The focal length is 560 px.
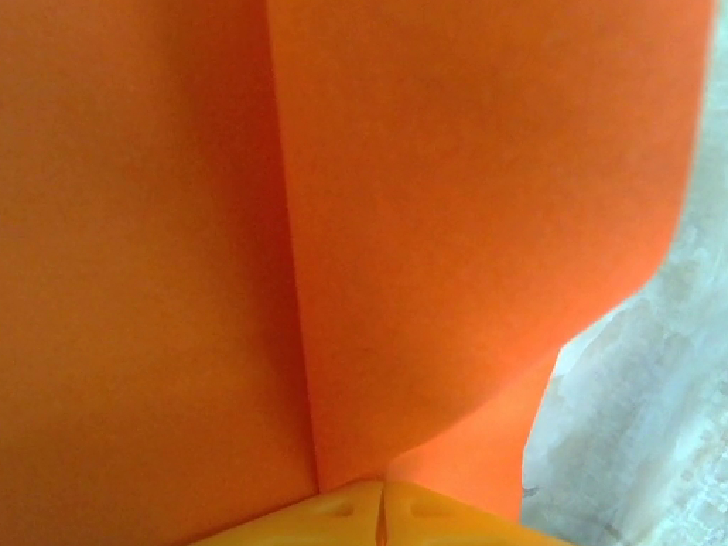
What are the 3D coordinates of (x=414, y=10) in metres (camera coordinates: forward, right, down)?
(0.064, 0.006, -0.030)

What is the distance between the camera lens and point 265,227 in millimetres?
64

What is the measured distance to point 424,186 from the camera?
0.243 feet

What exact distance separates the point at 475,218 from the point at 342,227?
0.022 m

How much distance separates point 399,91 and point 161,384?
0.044m

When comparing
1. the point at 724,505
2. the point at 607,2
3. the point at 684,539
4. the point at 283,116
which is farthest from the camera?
the point at 724,505

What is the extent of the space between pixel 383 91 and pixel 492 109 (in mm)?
18

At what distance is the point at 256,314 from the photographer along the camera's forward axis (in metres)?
0.068

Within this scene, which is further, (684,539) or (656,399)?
(684,539)

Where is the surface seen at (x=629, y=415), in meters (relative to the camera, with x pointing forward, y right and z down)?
(0.154, 0.076, 0.040)

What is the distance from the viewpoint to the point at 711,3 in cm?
10.4

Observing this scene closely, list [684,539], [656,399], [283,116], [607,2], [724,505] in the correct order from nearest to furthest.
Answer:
[283,116], [607,2], [656,399], [684,539], [724,505]

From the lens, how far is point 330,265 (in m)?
0.071

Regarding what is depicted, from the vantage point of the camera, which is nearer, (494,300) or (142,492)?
(142,492)

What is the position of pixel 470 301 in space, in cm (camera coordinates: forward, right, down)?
(8.6, 1.7, 0.5)

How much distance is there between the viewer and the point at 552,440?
0.420 ft

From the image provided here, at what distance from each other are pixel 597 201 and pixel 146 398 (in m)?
0.081

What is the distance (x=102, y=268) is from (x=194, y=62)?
0.070 ft

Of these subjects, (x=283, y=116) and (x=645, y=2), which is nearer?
(x=283, y=116)

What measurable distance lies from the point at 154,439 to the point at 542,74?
0.230ft

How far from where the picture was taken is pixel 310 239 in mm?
68

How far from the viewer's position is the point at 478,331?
89mm

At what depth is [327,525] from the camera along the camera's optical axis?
0.234 ft
